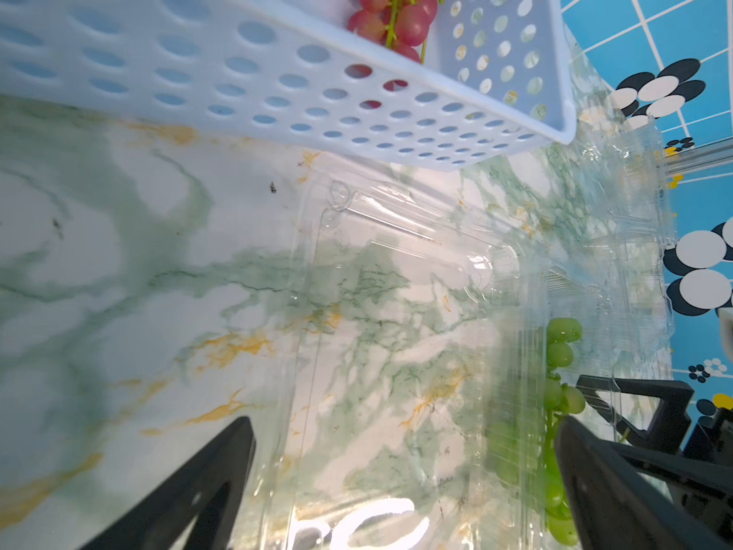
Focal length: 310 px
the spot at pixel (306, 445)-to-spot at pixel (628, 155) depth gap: 35.3 cm
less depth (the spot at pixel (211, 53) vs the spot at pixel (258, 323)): the spot at pixel (211, 53)
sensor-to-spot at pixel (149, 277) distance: 12.3 cm
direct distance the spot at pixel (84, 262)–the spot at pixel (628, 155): 72.2 cm
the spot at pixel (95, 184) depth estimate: 11.6 cm
